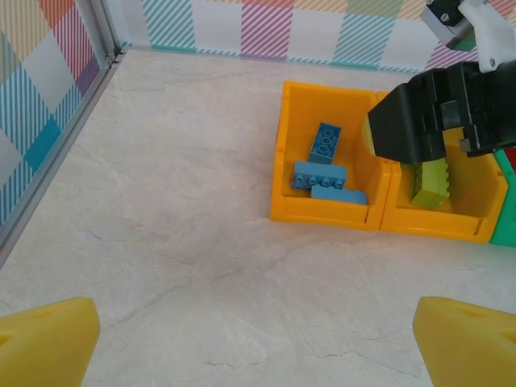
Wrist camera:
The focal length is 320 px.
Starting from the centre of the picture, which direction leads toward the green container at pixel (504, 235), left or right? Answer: Right.
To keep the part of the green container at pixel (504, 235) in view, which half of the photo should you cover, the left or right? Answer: Left.
